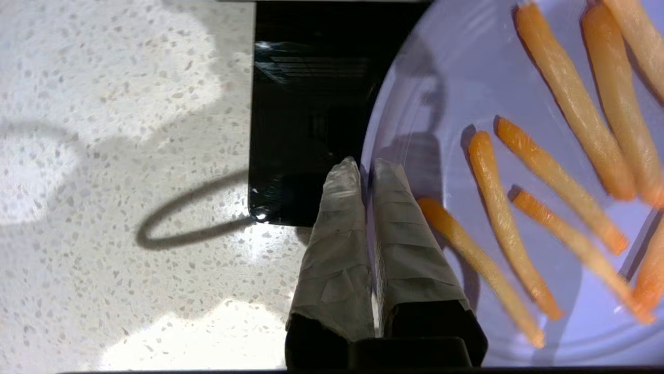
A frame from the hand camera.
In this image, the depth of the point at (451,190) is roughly 15.9 centimetres.
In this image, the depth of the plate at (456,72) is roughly 14.9 centimetres.
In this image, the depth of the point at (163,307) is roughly 18.1 centimetres.
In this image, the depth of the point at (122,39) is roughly 15.8 centimetres.
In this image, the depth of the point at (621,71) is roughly 14.5 centimetres.
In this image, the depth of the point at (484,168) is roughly 15.6 centimetres.
